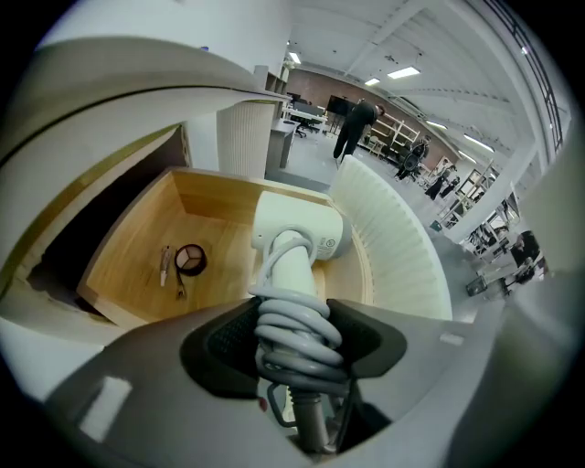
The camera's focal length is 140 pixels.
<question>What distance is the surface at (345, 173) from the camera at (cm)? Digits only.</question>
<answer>18.4</answer>
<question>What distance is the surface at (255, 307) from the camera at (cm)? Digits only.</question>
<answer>7.6</answer>
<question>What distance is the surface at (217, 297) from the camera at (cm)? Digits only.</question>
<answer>18.0</answer>
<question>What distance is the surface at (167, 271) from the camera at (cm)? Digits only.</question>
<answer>17.7</answer>
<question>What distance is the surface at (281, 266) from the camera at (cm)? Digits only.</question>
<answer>9.7</answer>
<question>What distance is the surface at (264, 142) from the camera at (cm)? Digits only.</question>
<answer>65.9</answer>
